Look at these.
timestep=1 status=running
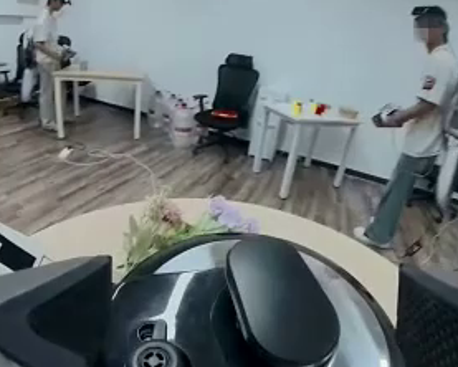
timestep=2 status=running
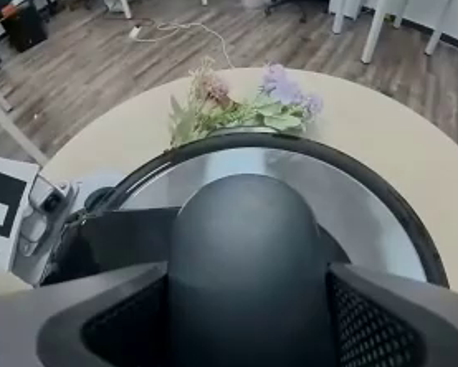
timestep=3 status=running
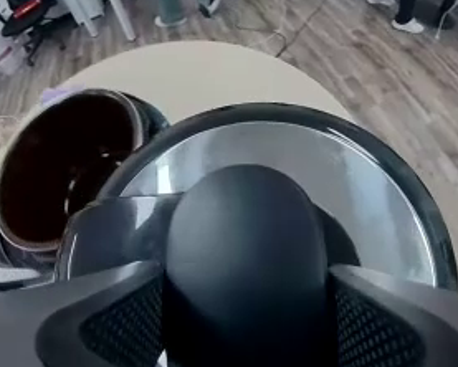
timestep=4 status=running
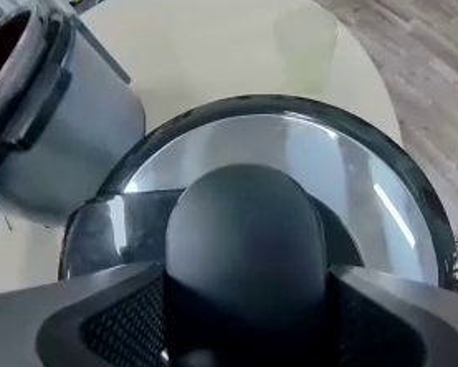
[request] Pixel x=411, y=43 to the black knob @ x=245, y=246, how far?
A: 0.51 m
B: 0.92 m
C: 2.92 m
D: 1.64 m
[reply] D: 1.64 m
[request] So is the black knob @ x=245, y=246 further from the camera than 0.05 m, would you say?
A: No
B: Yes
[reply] B: Yes
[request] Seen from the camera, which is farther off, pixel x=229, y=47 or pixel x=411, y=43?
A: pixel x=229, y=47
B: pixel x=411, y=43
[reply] B: pixel x=411, y=43
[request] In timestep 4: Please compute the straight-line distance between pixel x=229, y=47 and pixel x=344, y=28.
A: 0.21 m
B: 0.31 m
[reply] A: 0.21 m
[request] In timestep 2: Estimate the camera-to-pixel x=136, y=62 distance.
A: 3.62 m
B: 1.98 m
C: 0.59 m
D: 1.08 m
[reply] B: 1.98 m
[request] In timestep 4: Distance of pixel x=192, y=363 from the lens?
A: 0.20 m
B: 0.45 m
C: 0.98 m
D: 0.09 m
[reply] D: 0.09 m
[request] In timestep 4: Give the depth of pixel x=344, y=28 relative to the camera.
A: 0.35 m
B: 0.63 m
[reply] A: 0.35 m
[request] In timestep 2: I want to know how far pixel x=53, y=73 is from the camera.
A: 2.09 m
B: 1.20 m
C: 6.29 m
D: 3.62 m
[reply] A: 2.09 m
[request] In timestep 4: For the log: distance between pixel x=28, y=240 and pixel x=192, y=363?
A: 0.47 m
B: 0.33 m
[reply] A: 0.47 m
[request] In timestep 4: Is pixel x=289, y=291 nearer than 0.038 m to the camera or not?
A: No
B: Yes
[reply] A: No
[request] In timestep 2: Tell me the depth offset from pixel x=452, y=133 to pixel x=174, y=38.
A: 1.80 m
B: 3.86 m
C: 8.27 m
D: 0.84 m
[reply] D: 0.84 m
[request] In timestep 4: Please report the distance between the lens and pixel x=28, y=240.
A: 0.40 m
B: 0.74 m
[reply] A: 0.40 m
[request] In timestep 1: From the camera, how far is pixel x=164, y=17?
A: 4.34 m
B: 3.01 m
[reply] B: 3.01 m
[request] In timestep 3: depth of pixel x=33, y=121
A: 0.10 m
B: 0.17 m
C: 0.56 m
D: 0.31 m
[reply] D: 0.31 m
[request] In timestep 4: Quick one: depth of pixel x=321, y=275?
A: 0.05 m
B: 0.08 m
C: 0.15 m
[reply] B: 0.08 m
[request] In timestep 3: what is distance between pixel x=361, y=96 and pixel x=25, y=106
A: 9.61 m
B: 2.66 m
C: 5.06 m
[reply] B: 2.66 m
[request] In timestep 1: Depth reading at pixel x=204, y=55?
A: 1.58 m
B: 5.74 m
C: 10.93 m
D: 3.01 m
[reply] D: 3.01 m
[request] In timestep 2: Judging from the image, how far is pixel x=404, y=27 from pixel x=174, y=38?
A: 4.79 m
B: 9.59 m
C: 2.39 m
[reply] C: 2.39 m
